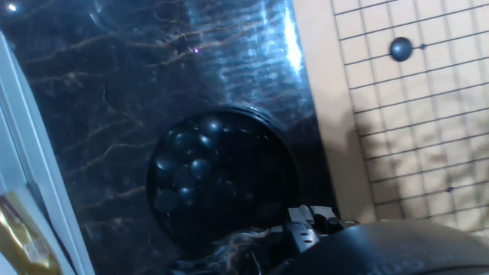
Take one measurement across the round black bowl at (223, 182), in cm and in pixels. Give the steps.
Real size ≈ 12.3 cm
Edge pixels: (150, 204), (288, 150)
Size in the image = sqrt((288 - 150)^2 + (204 - 150)^2) = 148 px
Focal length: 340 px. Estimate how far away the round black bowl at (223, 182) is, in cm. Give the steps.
Distance = focal length * real size / size in the image = 340 * 12.3 / 148 = 28.3 cm
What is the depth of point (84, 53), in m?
0.327
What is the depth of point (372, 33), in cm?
31.3
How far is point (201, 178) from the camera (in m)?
0.291
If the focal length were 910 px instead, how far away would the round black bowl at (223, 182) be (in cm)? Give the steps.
Distance = focal length * real size / size in the image = 910 * 12.3 / 148 = 75.6 cm
